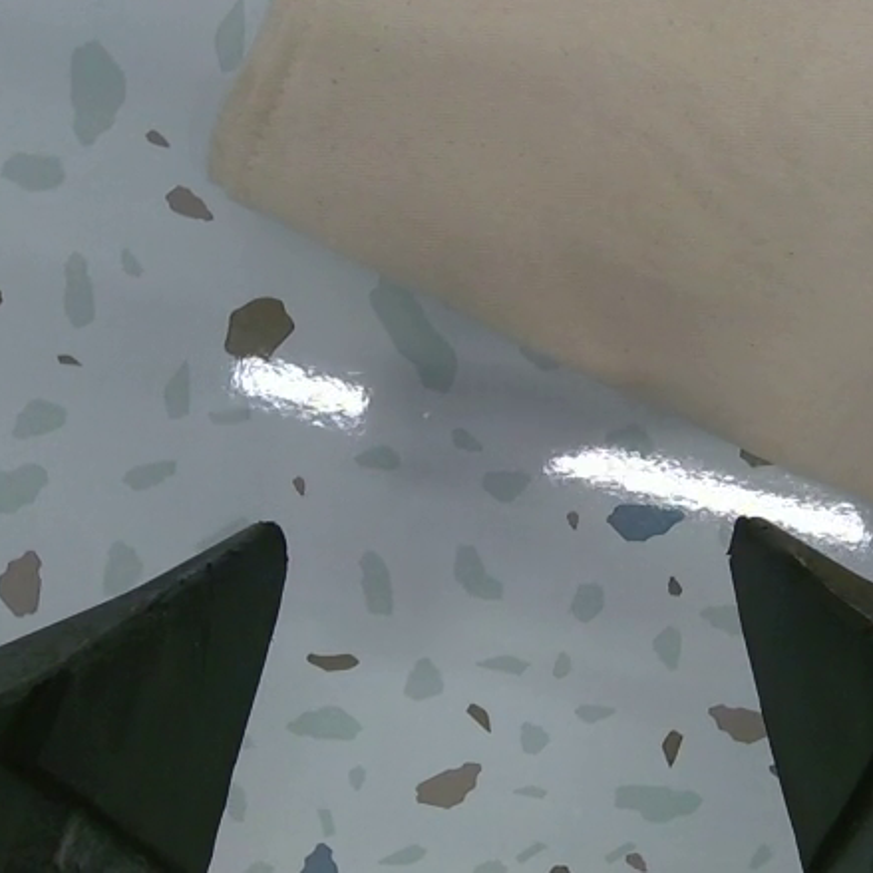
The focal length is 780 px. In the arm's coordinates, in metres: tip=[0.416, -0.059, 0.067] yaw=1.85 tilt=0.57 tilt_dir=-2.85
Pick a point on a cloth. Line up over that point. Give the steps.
Cloth: at (820, 181)
Where the gripper would land: (518, 440)
Error right in the image ≈ 0.071 m
Error up in the image ≈ 0.066 m
Image right, in the arm's axes = (cos(yaw), sin(yaw)) = (cos(1.85), sin(1.85)) = (-0.276, 0.961)
Image up, in the arm's axes = (-sin(yaw), cos(yaw)) = (-0.961, -0.276)
Move = error right × image right + error up × image up = 0.071 × (-0.276, 0.961) + 0.066 × (-0.961, -0.276) = (-0.083, 0.050) m
Goal = tip + move = (0.416, -0.059) + (-0.083, 0.050) = (0.333, -0.009) m
Length of the move = √((-0.083)² + 0.050²) = 0.097 m
Lined up before moving (within 0.02 m)? 0.097 ≥ 0.02, so no
